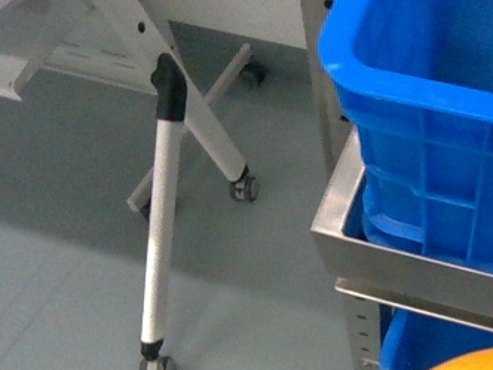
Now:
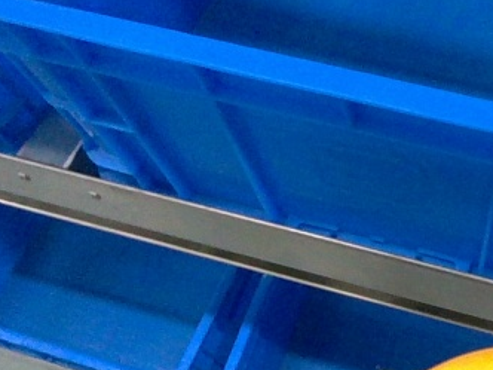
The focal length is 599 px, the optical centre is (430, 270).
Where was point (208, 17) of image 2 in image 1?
[441, 65]
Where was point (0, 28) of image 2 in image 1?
[413, 116]
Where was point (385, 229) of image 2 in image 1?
out of view
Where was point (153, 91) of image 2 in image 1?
out of view
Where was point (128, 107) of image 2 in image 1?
out of view
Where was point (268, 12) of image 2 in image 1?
out of view
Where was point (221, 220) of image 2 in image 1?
out of view
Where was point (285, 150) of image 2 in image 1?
out of view
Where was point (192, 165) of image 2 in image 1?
out of view
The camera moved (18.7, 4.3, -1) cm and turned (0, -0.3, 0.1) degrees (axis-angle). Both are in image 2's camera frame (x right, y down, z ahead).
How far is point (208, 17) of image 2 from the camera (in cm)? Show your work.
Match in image 1: (441, 65)
Lens distortion: small
Without the rotation = (441, 65) rotated by (0, 0.3, -0.1) degrees = (444, 65)
Shift in x = 444 - 208 = 236 px
Pixels from centre = 444 - 430 = 14 px
Depth = (focal length * move right - pixels from centre * move ahead) / shift = (599 * 18.7 - 14 * (-1)) / 236 = (11201.3 - (-14)) / 236 = 11215.3 / 236 = 47.5 cm
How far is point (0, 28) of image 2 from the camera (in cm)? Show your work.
Match in image 1: (413, 116)
Lens distortion: small
Without the rotation = (413, 116) rotated by (0, 0.3, -0.1) degrees = (416, 116)
Shift in x = 416 - 0 = 416 px
Pixels from centre = 416 - 430 = -14 px
Depth = (focal length * move right - pixels from centre * move ahead) / shift = (599 * 18.7 - (-14) * (-1)) / 416 = (11201.3 - 14) / 416 = 11187.3 / 416 = 26.9 cm
